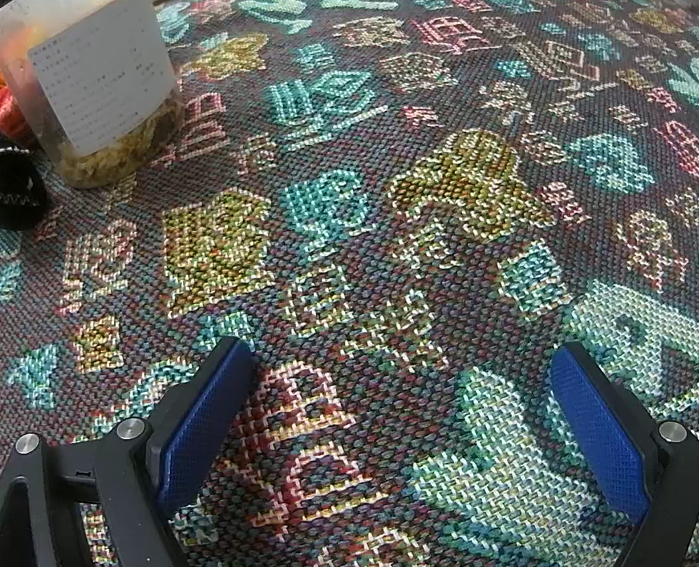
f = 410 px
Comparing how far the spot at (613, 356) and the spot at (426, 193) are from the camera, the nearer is the spot at (613, 356).
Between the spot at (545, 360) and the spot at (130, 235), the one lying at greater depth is the spot at (130, 235).
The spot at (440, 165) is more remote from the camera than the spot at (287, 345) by three centimetres.
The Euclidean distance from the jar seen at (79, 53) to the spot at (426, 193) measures fifteen centimetres.
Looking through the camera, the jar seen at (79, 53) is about twelve centimetres away.
